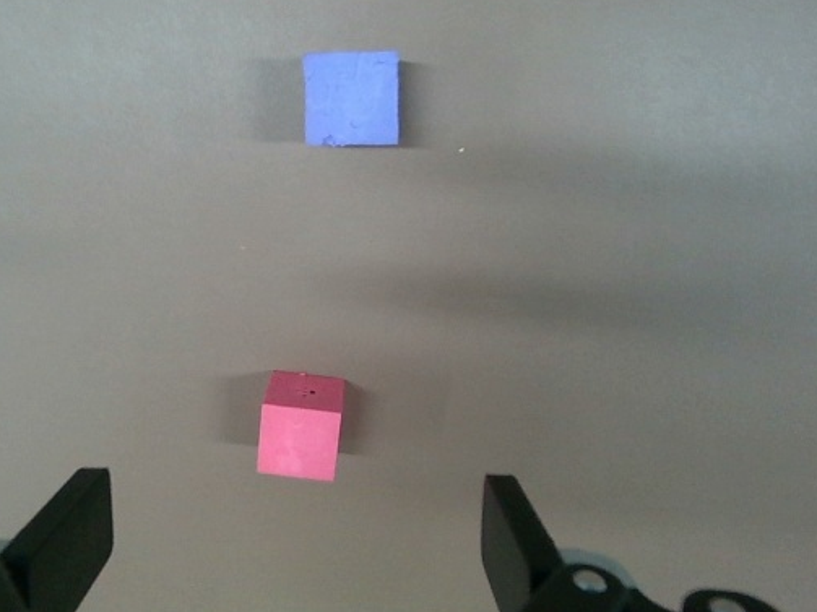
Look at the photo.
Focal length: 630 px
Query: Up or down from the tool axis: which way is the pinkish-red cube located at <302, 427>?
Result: down
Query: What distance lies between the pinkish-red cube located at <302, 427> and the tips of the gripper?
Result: 0.312 meters
